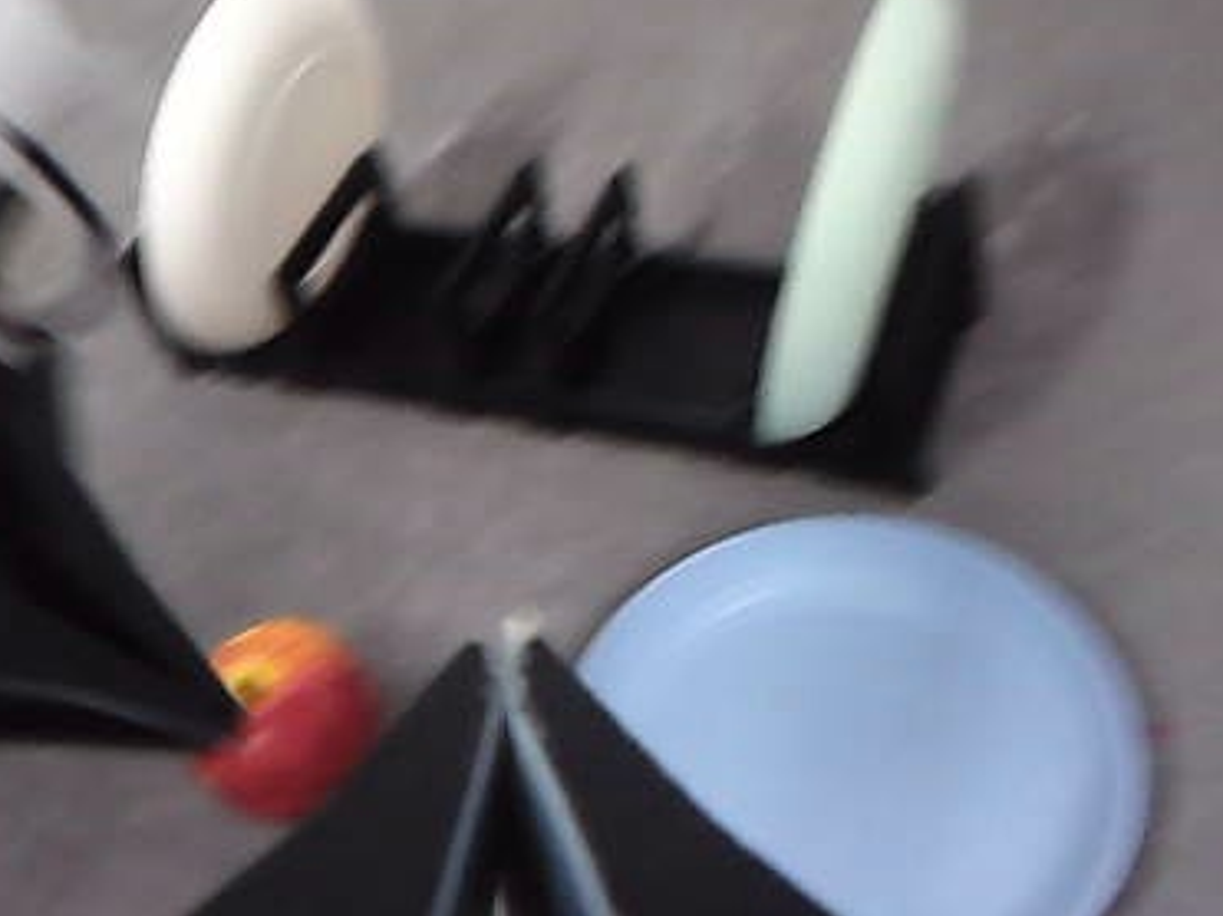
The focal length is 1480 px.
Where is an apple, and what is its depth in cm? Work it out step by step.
Pixel: (311, 710)
Edges: (280, 817), (304, 621)
Size in the image = √((304 − 280)² + (817 − 621)²) = 197 px
Actual size ≈ 7.3 cm
Distance from the camera = focal length × actual size ÷ size in the image = 1480 × 7.3 ÷ 197 = 54.8 cm
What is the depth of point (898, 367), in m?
0.567
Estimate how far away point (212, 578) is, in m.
0.688
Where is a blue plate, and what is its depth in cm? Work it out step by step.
Pixel: (891, 706)
Edges: (703, 553), (1115, 892)
Size in the image = √((1115 − 703)² + (892 − 553)²) = 534 px
Actual size ≈ 18.8 cm
Distance from the camera = focal length × actual size ÷ size in the image = 1480 × 18.8 ÷ 534 = 52.1 cm
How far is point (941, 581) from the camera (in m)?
0.567
